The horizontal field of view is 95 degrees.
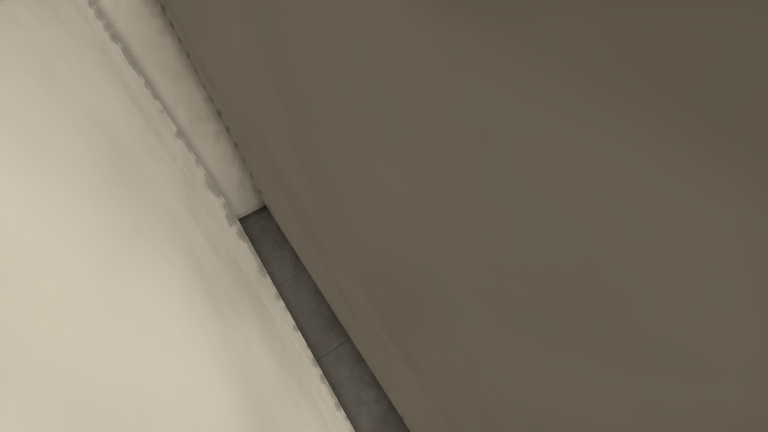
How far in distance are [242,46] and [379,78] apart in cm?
36.3

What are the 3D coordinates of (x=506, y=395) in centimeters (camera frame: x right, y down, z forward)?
(10.2, 14.9, 29.2)

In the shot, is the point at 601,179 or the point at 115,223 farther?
the point at 115,223

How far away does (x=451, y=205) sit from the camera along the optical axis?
0.684ft

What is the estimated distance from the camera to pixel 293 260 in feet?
6.904

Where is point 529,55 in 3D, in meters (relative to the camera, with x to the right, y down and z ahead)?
(0.047, -0.052, 0.114)

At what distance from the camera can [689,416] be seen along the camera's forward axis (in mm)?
134

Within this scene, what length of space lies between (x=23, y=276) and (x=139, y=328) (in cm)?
9.0

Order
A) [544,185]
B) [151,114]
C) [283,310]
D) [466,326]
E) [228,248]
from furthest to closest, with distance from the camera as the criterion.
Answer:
1. [283,310]
2. [151,114]
3. [228,248]
4. [466,326]
5. [544,185]

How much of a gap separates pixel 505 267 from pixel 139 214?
382 millimetres

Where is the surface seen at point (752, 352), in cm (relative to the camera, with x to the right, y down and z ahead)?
(10.7, 3.9, 10.2)

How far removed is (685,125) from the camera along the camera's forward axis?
0.287ft

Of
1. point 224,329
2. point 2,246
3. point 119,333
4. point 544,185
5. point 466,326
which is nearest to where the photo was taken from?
point 544,185

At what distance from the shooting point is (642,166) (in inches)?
3.99

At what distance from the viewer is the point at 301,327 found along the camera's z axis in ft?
6.090

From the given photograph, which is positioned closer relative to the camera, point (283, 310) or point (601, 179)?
point (601, 179)

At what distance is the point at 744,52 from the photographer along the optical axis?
0.237 feet

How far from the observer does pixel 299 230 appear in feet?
3.825

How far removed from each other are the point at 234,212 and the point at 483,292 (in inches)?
89.65

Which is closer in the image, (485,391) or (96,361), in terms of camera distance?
(96,361)

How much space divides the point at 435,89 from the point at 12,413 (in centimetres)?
20.3

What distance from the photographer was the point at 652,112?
9.2 centimetres

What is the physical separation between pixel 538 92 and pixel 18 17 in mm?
530
